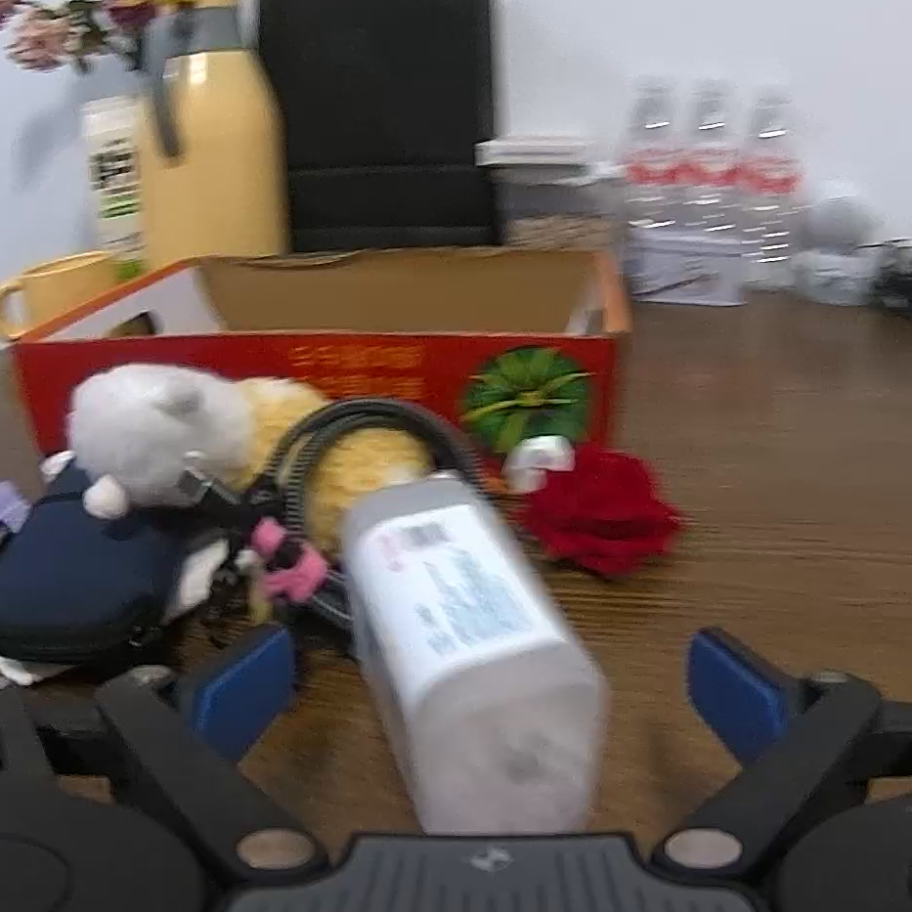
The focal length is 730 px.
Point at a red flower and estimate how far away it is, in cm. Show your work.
Pixel: (602, 519)
Opposite edges: (556, 557), (649, 472)
Size in pixels = sqrt((649 - 556)^2 + (557 - 472)^2) = 126 px
True size: about 4.8 cm
Depth = focal length * true size / size in pixels = 730 * 4.8 / 126 = 27.8 cm
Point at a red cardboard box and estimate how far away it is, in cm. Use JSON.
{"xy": [504, 343], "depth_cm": 31.1}
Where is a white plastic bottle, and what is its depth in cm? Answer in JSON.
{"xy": [771, 162], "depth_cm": 66.5}
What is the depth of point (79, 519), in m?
0.23
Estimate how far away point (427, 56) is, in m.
0.62
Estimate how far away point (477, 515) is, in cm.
18.7
